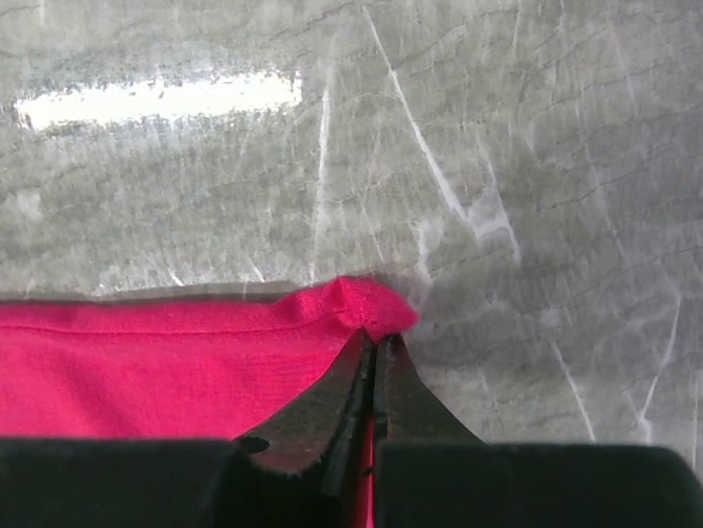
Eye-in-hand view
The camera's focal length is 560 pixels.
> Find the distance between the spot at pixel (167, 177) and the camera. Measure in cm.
15 cm
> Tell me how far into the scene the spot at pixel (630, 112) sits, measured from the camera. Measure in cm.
12 cm
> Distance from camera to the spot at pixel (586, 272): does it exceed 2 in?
yes
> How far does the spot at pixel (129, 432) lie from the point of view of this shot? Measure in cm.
18 cm
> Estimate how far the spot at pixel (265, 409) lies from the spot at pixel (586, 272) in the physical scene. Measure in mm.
98 mm
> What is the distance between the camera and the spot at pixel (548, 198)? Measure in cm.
13 cm
